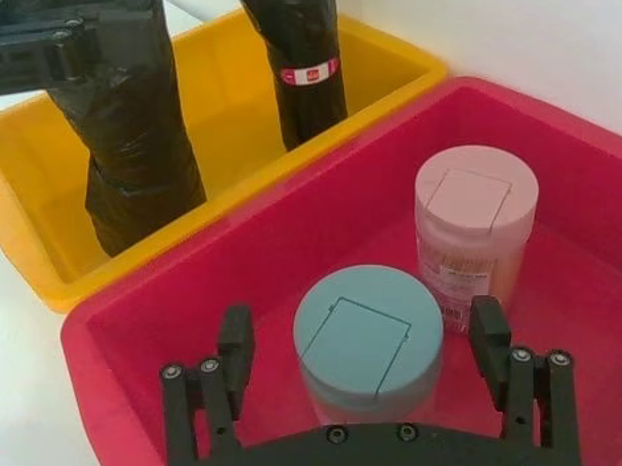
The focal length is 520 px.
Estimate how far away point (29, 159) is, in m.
0.327
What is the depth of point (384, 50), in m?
0.332
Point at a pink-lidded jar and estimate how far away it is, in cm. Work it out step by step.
Pixel: (475, 192)
Edges: (417, 238), (527, 238)
Apparent size = 527 - 417 = 110 px
Real size: about 4.4 cm
Distance from the camera = focal length * real size / apparent size = 520 * 4.4 / 110 = 20.8 cm
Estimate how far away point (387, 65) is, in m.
0.336
